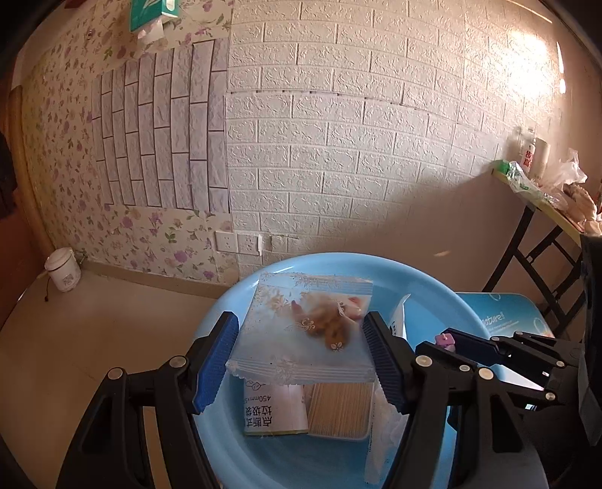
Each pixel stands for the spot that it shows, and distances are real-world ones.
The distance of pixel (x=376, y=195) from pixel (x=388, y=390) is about sixty-eight centimetres.
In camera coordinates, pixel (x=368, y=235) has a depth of seventy-six centimetres.
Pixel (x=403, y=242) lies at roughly seventy-six centimetres from the camera.
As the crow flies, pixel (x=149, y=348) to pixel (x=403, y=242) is one hundred ten centimetres.
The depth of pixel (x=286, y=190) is sixty-nine centimetres.
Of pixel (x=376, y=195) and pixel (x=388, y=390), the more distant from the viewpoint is pixel (x=376, y=195).
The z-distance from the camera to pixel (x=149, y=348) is seventy-eight centimetres.
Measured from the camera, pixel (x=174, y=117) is fifty-six centimetres away.
